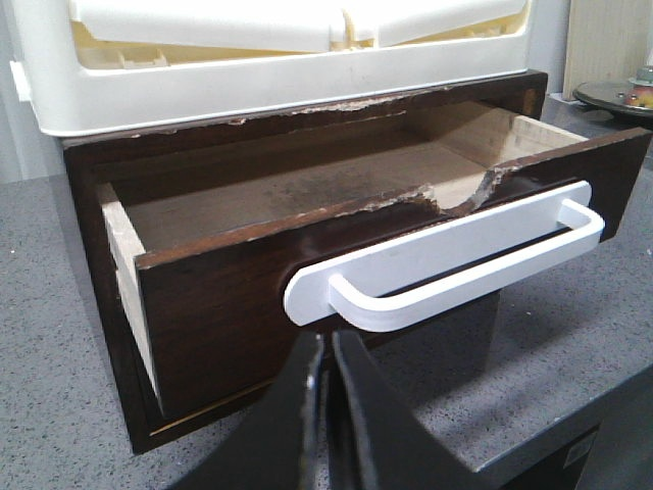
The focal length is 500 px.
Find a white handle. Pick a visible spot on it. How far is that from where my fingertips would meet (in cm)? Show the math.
Where the fingertips would meet: pixel (325, 367), depth ≈ 11.6 cm
White handle: pixel (382, 267), depth ≈ 22.7 cm
Forward = object depth - fingertip depth = 22.7 - 11.6 = 11.1 cm
Right of the fingertips ≈ 2.5 cm
Down from the fingertips ≈ -1.3 cm
Straight-line distance = √(forward² + right² + down²) = √(11.1² + 2.5² + (-1.3)²) = 11.5 cm
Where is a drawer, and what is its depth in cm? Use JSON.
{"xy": [200, 319], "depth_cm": 19.2}
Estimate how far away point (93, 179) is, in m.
0.232
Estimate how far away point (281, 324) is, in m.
0.217
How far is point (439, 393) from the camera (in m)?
0.363
